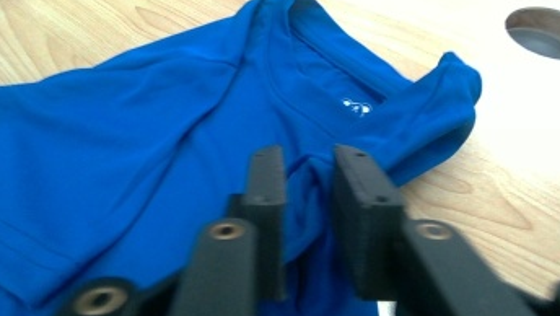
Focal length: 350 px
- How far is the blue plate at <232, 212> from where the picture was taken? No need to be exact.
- blue plate not visible
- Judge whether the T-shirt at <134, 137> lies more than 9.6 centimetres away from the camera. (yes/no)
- yes
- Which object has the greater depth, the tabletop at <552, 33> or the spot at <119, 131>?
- the tabletop at <552, 33>
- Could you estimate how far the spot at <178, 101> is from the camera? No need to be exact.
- 19 centimetres
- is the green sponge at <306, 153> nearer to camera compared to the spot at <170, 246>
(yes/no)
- green sponge not visible
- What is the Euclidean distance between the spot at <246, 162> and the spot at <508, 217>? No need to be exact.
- 11 centimetres
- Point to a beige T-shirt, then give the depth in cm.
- no beige T-shirt visible
